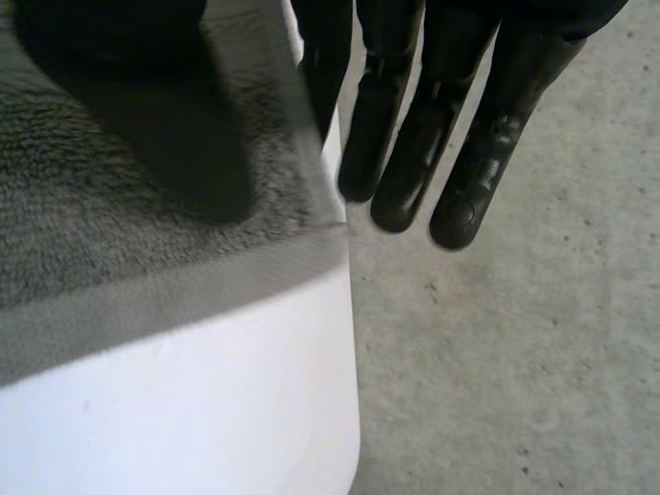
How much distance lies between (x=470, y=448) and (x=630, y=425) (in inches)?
7.13

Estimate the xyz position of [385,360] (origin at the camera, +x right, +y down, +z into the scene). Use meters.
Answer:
(0.079, 0.157, 0.547)

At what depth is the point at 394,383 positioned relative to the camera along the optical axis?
545 mm

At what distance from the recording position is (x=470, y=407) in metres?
0.516

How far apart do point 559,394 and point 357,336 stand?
25.4cm

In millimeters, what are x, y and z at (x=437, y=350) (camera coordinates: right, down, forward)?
(144, 137, 523)

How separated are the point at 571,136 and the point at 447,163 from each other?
13.8 cm

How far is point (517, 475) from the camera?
50.4cm

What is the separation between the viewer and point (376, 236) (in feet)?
1.761

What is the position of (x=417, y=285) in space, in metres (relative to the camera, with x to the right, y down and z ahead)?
(0.117, 0.053, 0.525)

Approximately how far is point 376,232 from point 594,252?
252 mm

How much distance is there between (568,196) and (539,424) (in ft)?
0.907

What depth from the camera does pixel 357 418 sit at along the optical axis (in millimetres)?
550

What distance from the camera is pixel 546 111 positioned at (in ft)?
1.516

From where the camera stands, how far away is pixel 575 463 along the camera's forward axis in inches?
18.96

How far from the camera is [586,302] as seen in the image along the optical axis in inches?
18.28

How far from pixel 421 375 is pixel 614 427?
222 millimetres

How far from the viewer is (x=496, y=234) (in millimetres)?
490

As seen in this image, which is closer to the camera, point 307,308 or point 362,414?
point 307,308
